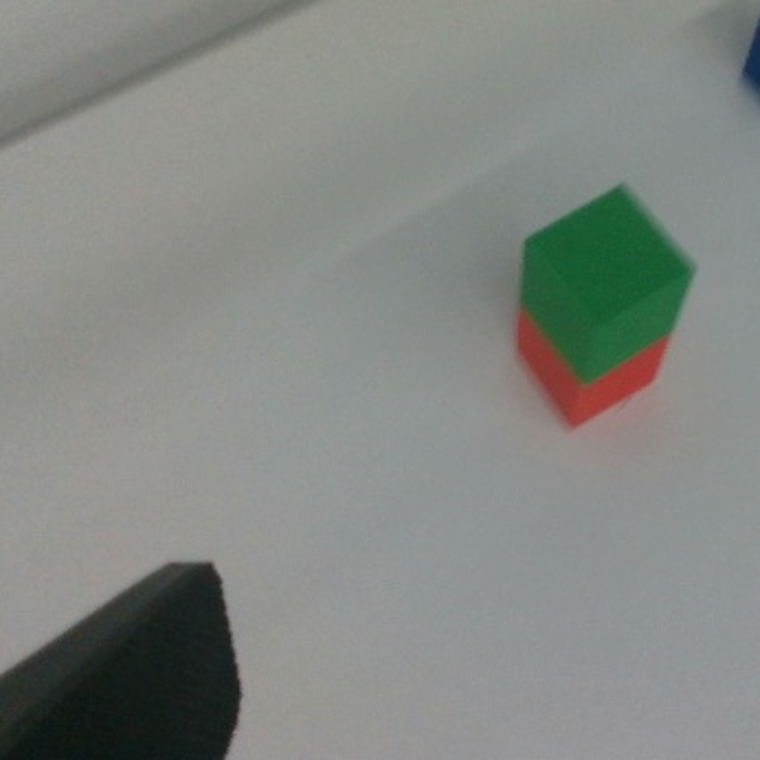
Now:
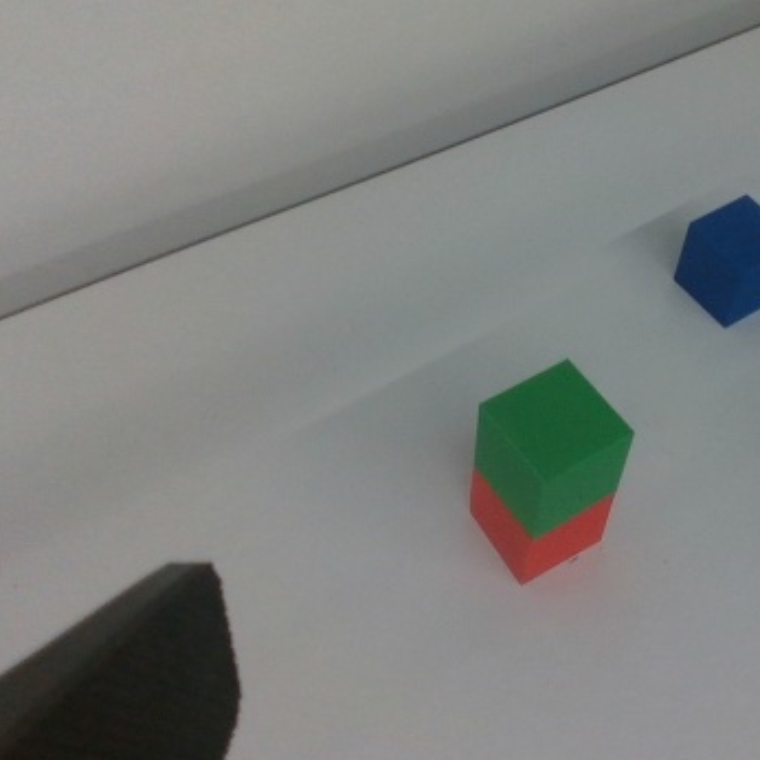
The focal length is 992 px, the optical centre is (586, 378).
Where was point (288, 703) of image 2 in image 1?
[332, 554]
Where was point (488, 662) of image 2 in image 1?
[539, 511]
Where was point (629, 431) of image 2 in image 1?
[689, 267]
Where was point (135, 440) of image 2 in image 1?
[153, 275]
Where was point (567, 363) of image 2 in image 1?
[623, 187]
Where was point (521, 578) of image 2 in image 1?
[569, 425]
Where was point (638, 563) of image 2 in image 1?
[699, 405]
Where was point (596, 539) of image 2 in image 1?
[650, 380]
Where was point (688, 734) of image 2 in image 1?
[752, 586]
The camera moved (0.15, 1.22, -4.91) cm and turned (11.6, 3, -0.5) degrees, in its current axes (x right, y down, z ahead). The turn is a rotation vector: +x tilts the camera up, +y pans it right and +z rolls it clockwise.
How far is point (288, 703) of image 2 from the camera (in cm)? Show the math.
In image 1: (332, 554)
Lens distortion: small
With the camera's turn undone = (332, 554) rotated by (-11.6, -3, 0.5) degrees = (256, 774)
Parallax in y = 774 - 703 = 71 px
Pixels from centre = 774 - 378 = 396 px
Depth = (focal length × move down - pixels from centre × move ahead) / parallax = (992 × 1.22 - 396 × (-4.91)) / 71 = (1210.24 - (-1944.36)) / 71 = 3154.6 / 71 = 44.4 cm
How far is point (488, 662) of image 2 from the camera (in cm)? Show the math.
In image 1: (539, 511)
Lens distortion: small
With the camera's turn undone = (539, 511) rotated by (-11.6, -3, 0.5) degrees = (481, 725)
Parallax in y = 725 - 662 = 63 px
Pixels from centre = 725 - 378 = 347 px
Depth = (focal length × move down - pixels from centre × move ahead) / parallax = (992 × 1.22 - 347 × (-4.91)) / 63 = (1210.24 - (-1703.77)) / 63 = 2914.01 / 63 = 46.3 cm
